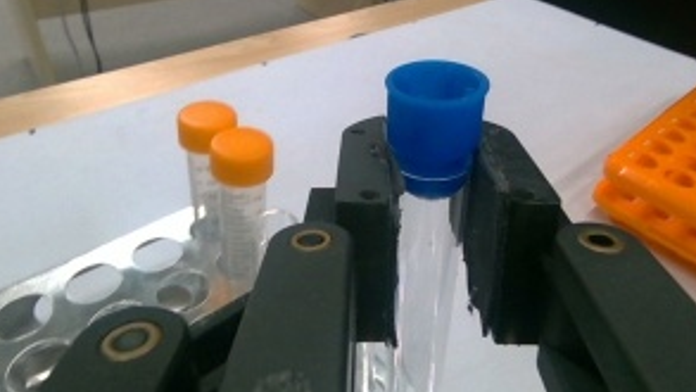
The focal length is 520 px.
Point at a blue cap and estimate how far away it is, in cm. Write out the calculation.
Position in the image: (438, 89)
Opposite edges: (437, 60), (437, 196)
Size in pixels = 196 - 60 = 136 px
True size: about 2.5 cm
Distance = focal length * true size / size in pixels = 520 * 2.5 / 136 = 9.6 cm
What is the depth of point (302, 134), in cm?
40.4
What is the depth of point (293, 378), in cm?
5.0
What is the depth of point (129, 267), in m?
0.193
